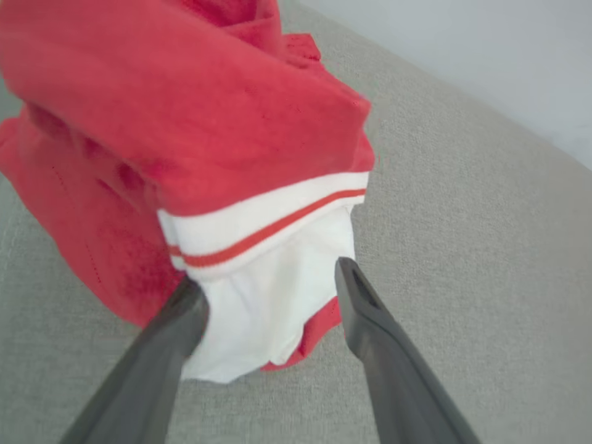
Operator: What's the distance from my viewpoint to point (544, 163)?
Robot: 37.2 cm
Operator: Along the viewing direction, how far away is point (444, 48)?
Robot: 45.5 cm
Operator: Check: point (529, 15) nearer than 88 cm to camera? Reply YES or NO.
Robot: YES
Operator: From point (83, 350), how far is point (478, 203)?
Robot: 30.8 cm
